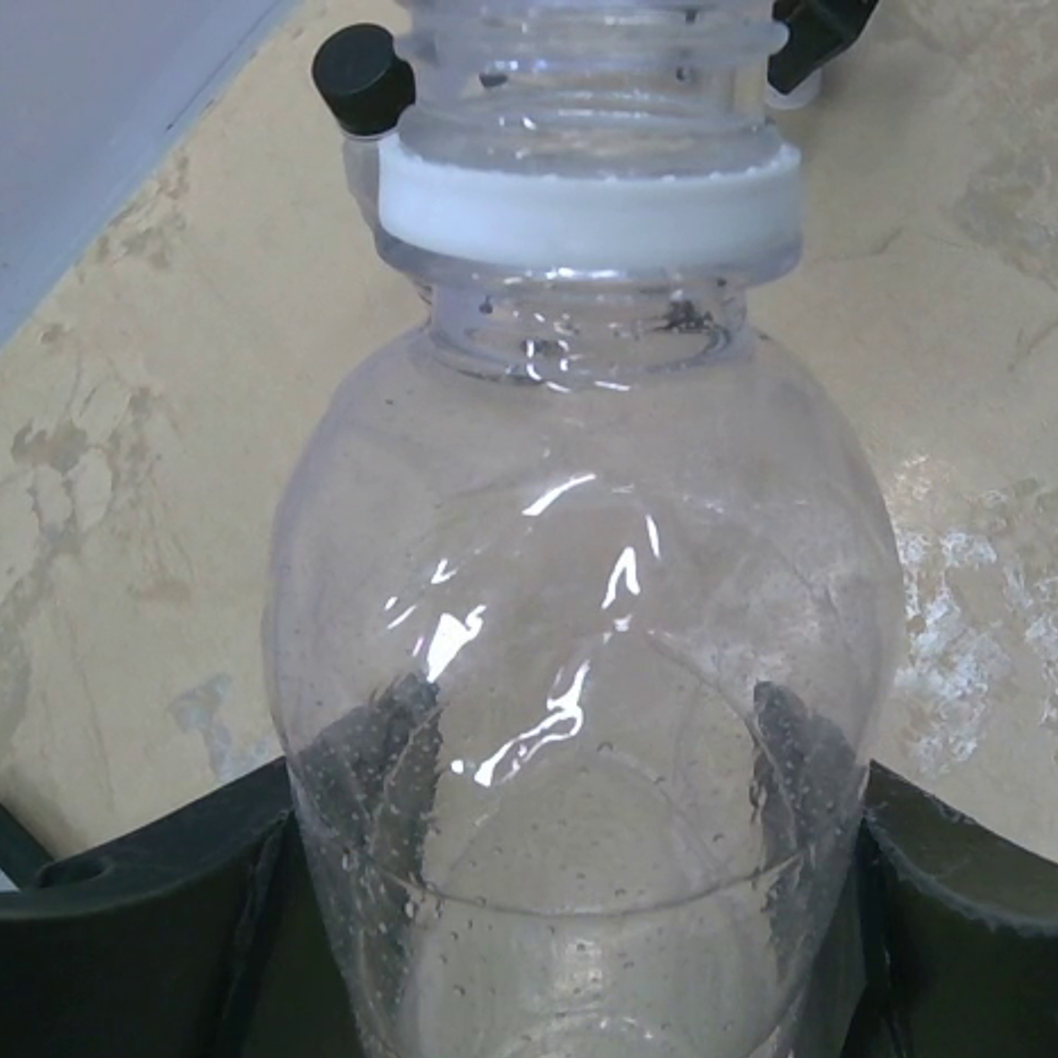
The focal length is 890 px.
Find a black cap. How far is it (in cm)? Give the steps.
Position in the image: (362, 78)
Edges: (325, 103), (402, 59)
Apparent size = sqrt((402 - 325)**2 + (103 - 59)**2) = 89 px
Actual size ~ 2.8 cm
Depth = focal length * actual size / apparent size = 890 * 2.8 / 89 = 28.0 cm
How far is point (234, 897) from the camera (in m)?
0.071
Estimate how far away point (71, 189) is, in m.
0.500
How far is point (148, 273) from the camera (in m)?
0.478
